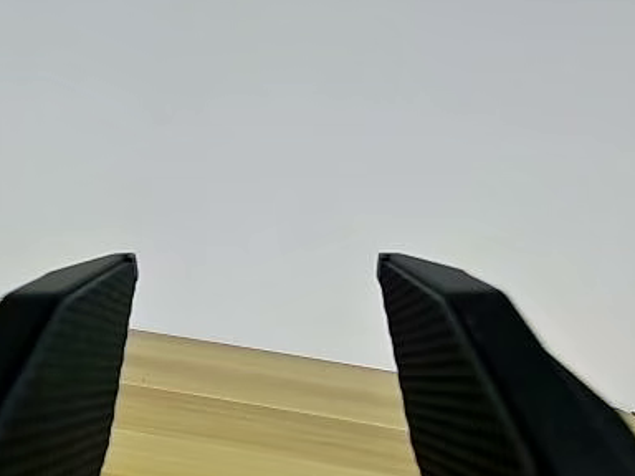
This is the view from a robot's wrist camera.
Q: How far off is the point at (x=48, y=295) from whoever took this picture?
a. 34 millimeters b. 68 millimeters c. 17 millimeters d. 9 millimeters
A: b
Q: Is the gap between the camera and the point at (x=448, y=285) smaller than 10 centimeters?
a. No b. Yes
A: b
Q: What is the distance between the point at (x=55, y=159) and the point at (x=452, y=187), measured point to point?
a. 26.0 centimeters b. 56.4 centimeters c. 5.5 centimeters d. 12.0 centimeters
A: b
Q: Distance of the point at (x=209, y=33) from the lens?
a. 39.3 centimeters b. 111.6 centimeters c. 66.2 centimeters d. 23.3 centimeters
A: c
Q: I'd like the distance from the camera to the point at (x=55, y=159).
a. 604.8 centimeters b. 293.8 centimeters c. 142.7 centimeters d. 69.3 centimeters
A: d
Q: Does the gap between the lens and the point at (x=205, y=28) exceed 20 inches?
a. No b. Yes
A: b
